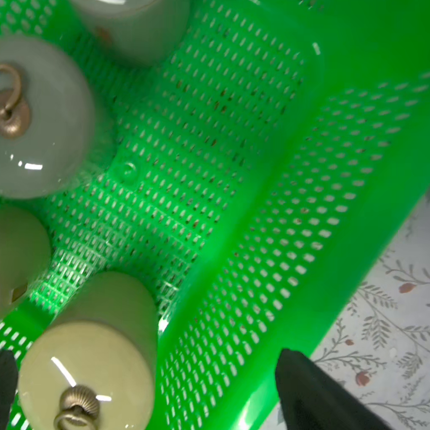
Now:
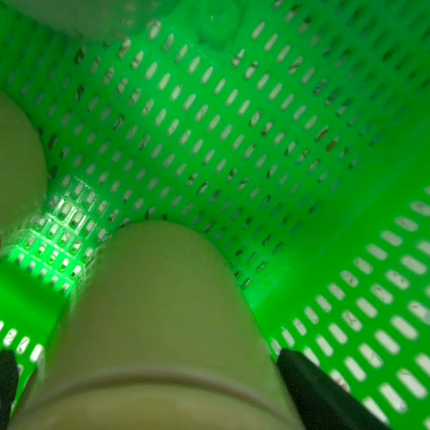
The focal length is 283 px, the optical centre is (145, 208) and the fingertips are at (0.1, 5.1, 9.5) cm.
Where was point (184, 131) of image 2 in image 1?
[120, 222]
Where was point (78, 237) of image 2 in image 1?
[68, 284]
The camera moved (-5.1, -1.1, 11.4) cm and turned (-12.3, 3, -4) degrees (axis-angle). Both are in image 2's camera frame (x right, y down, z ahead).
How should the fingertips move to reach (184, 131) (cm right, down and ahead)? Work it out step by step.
Match in image 1: (120, 222)
Lens distortion: small
Without the rotation = (120, 222) rotated by (12.3, -3, 4) degrees = (106, 158)
Disparity in x = 106 - 184 = -78 px
Pixels from centre = 106 - 145 = -39 px
Depth = (focal length * move right - pixels from centre * move ahead) / disparity = (283 * (-5.1) - (-39) * 11.4) / (-78) = (-1443.3 - (-444.6)) / (-78) = -998.7 / (-78) = 12.8 cm
Right of the camera ~ 1.8 cm
Down from the camera ~ -3.3 cm
From the fingertips = (right, down, depth) - fingertips = (1.8, -3.3, 12.8) - (0.1, 5.1, 9.5) = (1.7, -8.4, 3.3) cm
If I closed now, would that point be between the fingertips? no
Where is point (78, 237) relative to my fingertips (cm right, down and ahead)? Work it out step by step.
Match in image 1: (68, 284)
Lens distortion: small
Without the rotation = (68, 284) rotated by (12.3, -3, 4) degrees = (52, 216)
Disparity in x = 52 - 78 = -26 px
Pixels from centre = 52 - 145 = -93 px
Depth = (focal length * move right - pixels from centre * move ahead) / disparity = (283 * (-5.1) - (-93) * 11.4) / (-26) = (-1443.3 - (-1060.2)) / (-26) = -383.1 / (-26) = 14.7 cm
Right of the camera = (x - centre x) * depth / focal length = (78 - 145) * 14.7 / 283 = -3.5 cm
Down from the camera = (y - centre y) * depth / focal length = (237 - 208) * 14.7 / 283 = 1.5 cm
From the fingertips = (right, down, depth) - fingertips = (-3.5, 1.5, 14.7) - (0.1, 5.1, 9.5) = (-3.6, -3.6, 5.2) cm
If I closed now, would that point be between the fingertips? no
